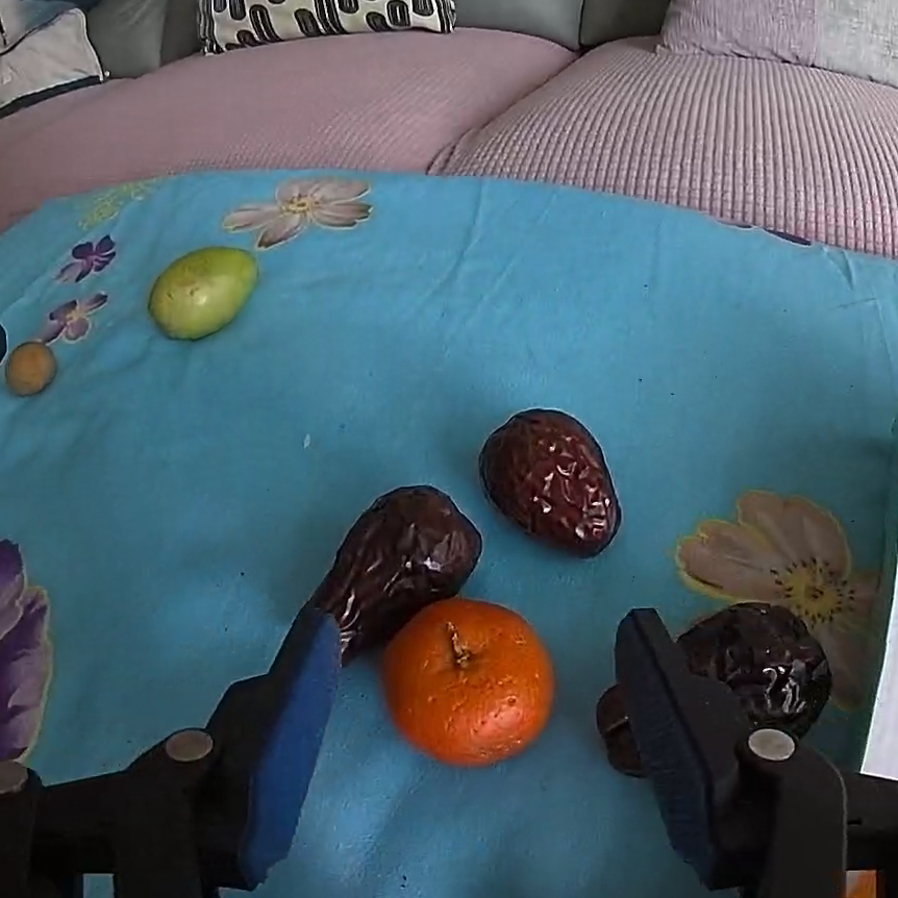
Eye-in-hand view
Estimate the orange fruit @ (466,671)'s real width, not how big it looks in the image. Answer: About 3.7 cm.
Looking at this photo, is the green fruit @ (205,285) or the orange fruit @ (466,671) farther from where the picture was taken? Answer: The green fruit.
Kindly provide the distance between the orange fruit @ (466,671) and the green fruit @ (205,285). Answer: About 20.4 cm.
